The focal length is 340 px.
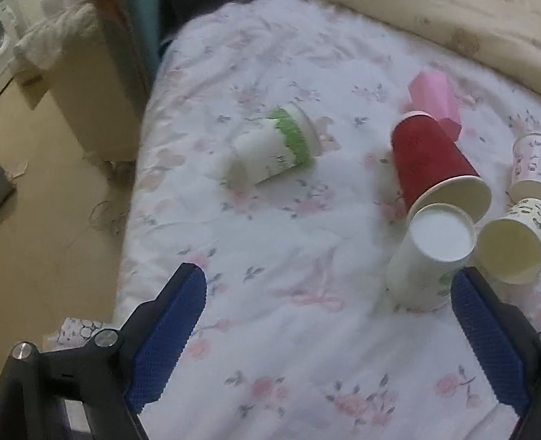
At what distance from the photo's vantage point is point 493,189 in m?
0.330

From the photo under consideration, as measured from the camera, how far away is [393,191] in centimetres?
34.9

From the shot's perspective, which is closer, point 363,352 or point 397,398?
point 397,398

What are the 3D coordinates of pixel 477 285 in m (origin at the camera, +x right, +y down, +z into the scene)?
(0.063, 0.022, 0.088)

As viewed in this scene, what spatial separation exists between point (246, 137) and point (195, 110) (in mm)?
146

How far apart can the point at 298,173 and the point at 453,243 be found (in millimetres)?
200

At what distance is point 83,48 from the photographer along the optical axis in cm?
62.7

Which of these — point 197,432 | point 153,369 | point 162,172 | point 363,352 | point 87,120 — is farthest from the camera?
point 87,120

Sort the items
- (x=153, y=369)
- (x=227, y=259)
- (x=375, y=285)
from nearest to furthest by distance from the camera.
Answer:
1. (x=153, y=369)
2. (x=375, y=285)
3. (x=227, y=259)

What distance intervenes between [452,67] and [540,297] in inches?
16.06

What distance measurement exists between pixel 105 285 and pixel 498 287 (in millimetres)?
937

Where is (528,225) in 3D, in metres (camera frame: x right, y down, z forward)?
(0.215, 0.012, 0.223)

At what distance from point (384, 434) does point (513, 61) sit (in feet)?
1.844

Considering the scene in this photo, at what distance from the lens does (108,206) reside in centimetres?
103.3

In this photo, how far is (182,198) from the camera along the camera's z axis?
354 mm

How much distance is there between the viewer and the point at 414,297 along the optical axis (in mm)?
261

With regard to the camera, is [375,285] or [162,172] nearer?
[375,285]

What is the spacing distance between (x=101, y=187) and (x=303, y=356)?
41.50 inches

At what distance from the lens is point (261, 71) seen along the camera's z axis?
0.501 metres

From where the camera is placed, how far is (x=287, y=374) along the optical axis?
9.88 inches

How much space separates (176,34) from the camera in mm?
567

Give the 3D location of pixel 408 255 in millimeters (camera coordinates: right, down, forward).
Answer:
(104, 29, 242)

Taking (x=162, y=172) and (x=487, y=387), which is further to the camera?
(x=162, y=172)
